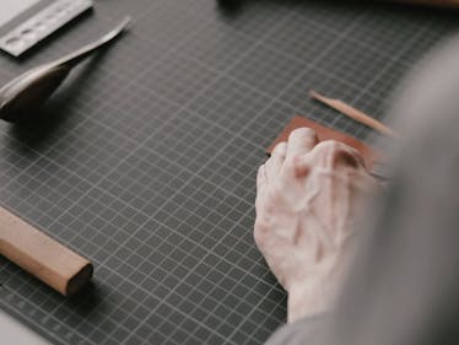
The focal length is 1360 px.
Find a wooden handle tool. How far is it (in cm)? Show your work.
Position in the image: (354, 113)
Edges: (309, 91), (397, 135)
Size in pixels = √((397 - 309)² + (135 - 91)²) = 98 px
True size ≈ 8.8 cm
Distance from the camera = focal length × true size / size in pixels = 1360 × 8.8 / 98 = 122.1 cm
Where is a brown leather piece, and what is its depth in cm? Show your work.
Position in the image: (324, 136)
Edges: (284, 128), (377, 154)
Size in pixels = √((377 - 284)² + (154 - 128)²) = 97 px
True size ≈ 8.5 cm
Distance from the camera = focal length × true size / size in pixels = 1360 × 8.5 / 97 = 119.2 cm
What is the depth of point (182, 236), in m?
1.125
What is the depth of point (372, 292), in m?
0.704
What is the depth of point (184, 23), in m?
1.340
